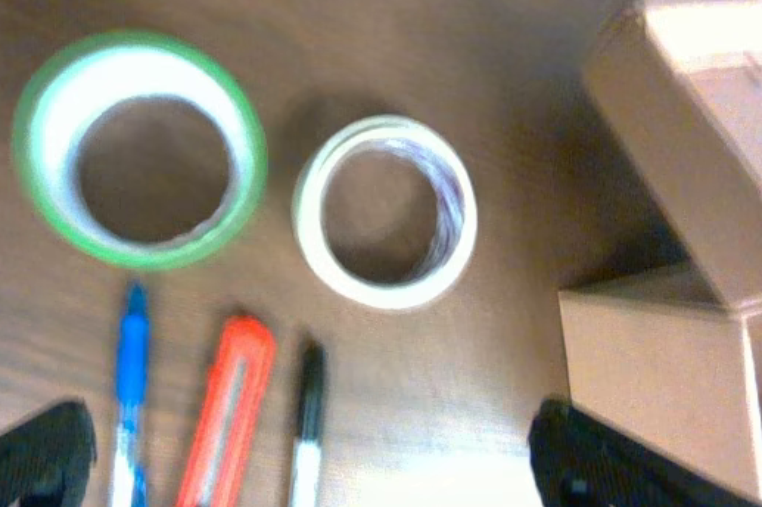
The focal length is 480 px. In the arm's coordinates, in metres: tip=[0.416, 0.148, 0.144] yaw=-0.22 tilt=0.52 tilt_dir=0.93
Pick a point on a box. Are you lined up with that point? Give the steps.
Box: pixel (686, 134)
Where the gripper would land: (245, 323)
Offset right in the picture ≈ 0.175 m
Offset up in the picture ≈ 0.086 m
Picture right, in the arm's axes = (cos(yaw), sin(yaw)) = (cos(-0.22), sin(-0.22)) = (0.976, -0.218)
Picture up, in the arm's axes = (-sin(yaw), cos(yaw)) = (0.218, 0.976)
Move = offset right · picture right + offset up · picture up = 0.175 · (0.976, -0.218) + 0.086 · (0.218, 0.976) = (0.190, 0.046) m
Goal = tip + move = (0.416, 0.148) + (0.190, 0.046) = (0.606, 0.194) m
Length of the move = √(0.190² + 0.046²) = 0.195 m
Lined up (within 0.02 m)? 0.195 ≥ 0.02, so no
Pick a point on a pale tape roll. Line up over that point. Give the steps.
Pale tape roll: pixel (394, 134)
Where the gripper would land: (245, 323)
Offset right in the picture ≈ 0.074 m
Offset up in the picture ≈ 0.098 m
Picture right, in the arm's axes = (cos(yaw), sin(yaw)) = (cos(-0.22), sin(-0.22)) = (0.976, -0.218)
Picture up, in the arm's axes = (-sin(yaw), cos(yaw)) = (0.218, 0.976)
Move = offset right · picture right + offset up · picture up = 0.074 · (0.976, -0.218) + 0.098 · (0.218, 0.976) = (0.094, 0.080) m
Goal = tip + move = (0.416, 0.148) + (0.094, 0.080) = (0.510, 0.228) m
Length of the move = √(0.094² + 0.080²) = 0.123 m
Lined up before moving (within 0.02 m)? 0.123 ≥ 0.02, so no
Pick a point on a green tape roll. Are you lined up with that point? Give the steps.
Green tape roll: pixel (118, 67)
Where the gripper would land: (245, 323)
Offset right in the picture ≈ -0.057 m
Offset up in the picture ≈ 0.112 m
Picture right, in the arm's axes = (cos(yaw), sin(yaw)) = (cos(-0.22), sin(-0.22)) = (0.976, -0.218)
Picture up, in the arm's axes = (-sin(yaw), cos(yaw)) = (0.218, 0.976)
Move = offset right · picture right + offset up · picture up = -0.057 · (0.976, -0.218) + 0.112 · (0.218, 0.976) = (-0.031, 0.122) m
Goal = tip + move = (0.416, 0.148) + (-0.031, 0.122) = (0.385, 0.270) m
Length of the move = √((-0.031)² + 0.122²) = 0.126 m
Lined up (within 0.02 m)? 0.126 ≥ 0.02, so no
